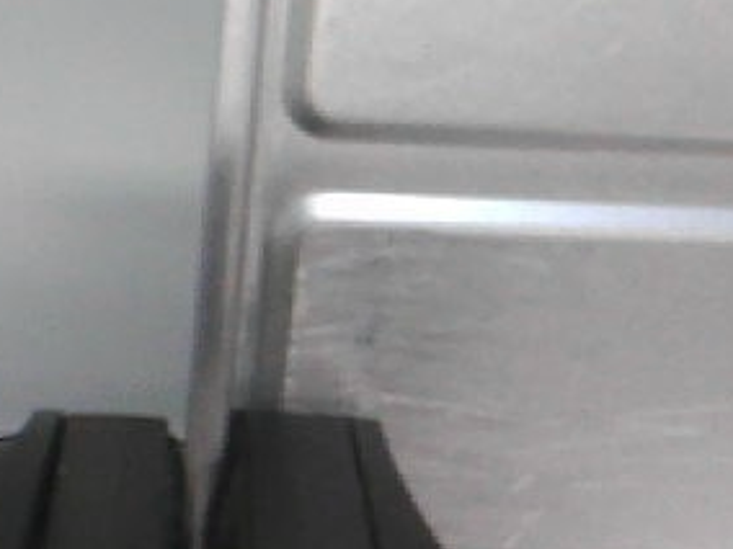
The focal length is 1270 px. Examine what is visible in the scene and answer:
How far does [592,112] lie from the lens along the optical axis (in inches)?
5.36

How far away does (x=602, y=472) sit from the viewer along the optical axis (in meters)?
0.149

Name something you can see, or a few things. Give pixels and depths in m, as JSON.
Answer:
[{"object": "tray", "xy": [677, 315], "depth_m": 0.144}]

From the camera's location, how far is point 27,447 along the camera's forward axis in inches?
4.16

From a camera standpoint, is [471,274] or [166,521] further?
[471,274]

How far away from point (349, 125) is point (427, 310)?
0.074 feet

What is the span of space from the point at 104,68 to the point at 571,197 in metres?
0.871

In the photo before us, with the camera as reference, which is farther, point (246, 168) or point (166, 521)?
point (246, 168)

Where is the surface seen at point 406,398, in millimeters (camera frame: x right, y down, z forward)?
(4, 13, 141)

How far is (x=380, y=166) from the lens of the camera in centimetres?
13.1

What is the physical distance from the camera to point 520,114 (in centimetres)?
13.4

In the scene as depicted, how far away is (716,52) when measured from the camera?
0.138m

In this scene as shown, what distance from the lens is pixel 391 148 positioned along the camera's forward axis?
13.1cm

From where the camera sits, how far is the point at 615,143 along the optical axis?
0.453ft

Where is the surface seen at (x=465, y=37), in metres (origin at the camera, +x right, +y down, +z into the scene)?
(0.010, -0.024, 0.129)

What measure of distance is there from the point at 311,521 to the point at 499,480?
5.2 centimetres

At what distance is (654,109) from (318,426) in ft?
0.167
